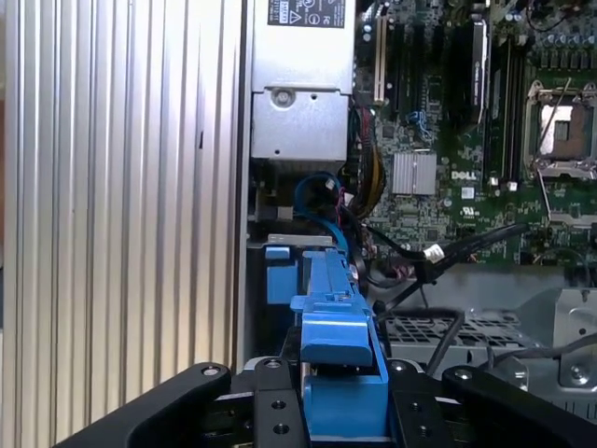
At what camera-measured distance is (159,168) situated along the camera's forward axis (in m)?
0.41

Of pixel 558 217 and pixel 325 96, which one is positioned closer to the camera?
pixel 325 96

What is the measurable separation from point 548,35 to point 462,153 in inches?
5.73

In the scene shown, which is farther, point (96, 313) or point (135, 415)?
point (96, 313)

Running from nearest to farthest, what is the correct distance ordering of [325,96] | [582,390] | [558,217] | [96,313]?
[325,96], [582,390], [558,217], [96,313]

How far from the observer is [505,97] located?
36.5cm

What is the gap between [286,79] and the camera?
0.24 meters

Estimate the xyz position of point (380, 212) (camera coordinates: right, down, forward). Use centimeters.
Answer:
(8.5, -1.6, 38.7)

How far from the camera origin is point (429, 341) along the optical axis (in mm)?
326

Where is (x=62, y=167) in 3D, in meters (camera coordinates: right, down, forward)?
(-0.264, -0.067, 0.408)

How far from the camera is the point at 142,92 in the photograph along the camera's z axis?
40.5 cm

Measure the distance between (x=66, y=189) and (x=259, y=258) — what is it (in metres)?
0.28

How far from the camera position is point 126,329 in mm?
416

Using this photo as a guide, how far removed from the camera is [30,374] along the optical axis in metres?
0.41

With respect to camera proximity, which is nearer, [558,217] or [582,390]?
[582,390]

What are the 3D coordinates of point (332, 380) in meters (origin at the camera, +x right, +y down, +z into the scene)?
(0.010, 0.044, 0.107)

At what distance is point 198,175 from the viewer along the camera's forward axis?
0.41 m

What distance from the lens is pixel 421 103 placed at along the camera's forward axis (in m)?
0.38

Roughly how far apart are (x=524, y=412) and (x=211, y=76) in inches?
16.14

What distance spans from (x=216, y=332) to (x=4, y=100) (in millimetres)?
385

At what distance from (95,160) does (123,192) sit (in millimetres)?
47

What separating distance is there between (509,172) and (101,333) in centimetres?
47.2

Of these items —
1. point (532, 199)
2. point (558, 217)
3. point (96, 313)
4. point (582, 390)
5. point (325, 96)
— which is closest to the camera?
point (325, 96)
